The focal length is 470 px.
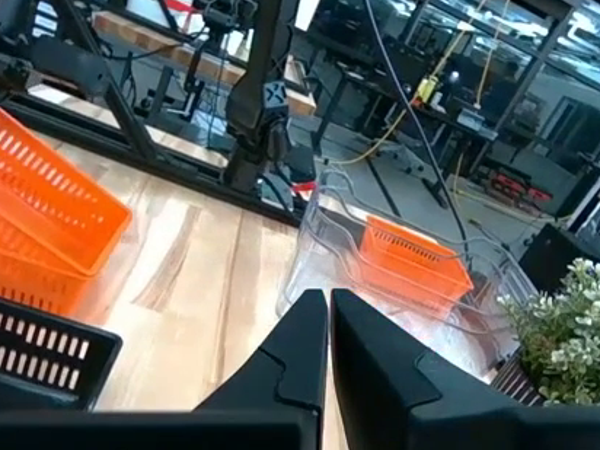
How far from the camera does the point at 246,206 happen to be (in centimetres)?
65.7

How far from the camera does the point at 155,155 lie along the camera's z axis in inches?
24.97

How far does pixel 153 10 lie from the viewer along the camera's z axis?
1558 mm

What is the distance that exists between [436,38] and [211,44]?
3156mm

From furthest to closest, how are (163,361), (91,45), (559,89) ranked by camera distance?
(559,89)
(91,45)
(163,361)

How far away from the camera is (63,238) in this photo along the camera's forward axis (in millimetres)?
418

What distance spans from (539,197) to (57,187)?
184.02 inches

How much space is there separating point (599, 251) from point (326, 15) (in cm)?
255.1

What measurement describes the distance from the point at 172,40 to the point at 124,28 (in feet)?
0.468

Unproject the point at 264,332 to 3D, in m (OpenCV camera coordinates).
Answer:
(-0.034, 0.102, 0.446)

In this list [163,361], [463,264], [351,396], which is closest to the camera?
[351,396]

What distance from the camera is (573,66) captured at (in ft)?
13.409

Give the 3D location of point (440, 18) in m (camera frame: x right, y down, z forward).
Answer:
(1.194, -1.757, 4.072)

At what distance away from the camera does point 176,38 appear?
1485 mm

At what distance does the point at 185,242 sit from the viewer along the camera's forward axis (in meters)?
0.526

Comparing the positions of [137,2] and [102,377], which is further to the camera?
[137,2]

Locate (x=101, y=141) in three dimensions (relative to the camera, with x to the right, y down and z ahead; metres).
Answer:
(-0.259, -0.108, 0.616)

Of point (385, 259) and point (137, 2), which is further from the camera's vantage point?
point (137, 2)

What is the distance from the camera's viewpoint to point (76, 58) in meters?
0.344

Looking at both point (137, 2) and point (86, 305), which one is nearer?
point (86, 305)

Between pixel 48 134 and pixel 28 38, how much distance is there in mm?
301

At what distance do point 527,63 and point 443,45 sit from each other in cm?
73.6

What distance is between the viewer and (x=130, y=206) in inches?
21.30
